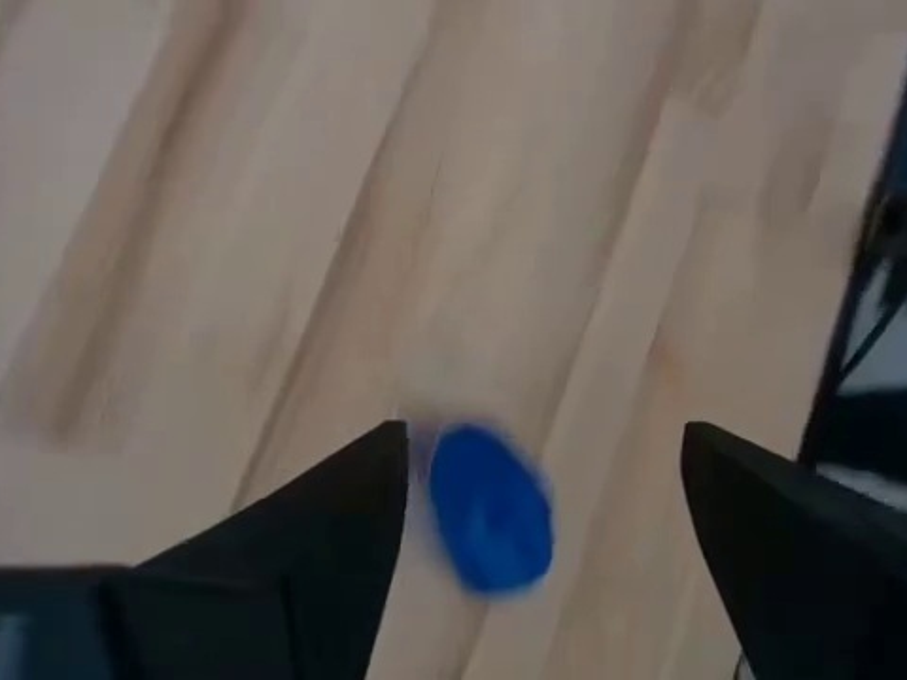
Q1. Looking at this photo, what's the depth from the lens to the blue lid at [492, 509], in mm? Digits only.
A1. 210

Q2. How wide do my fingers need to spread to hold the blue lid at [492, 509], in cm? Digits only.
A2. 4.0

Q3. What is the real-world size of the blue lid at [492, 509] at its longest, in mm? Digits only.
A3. 62

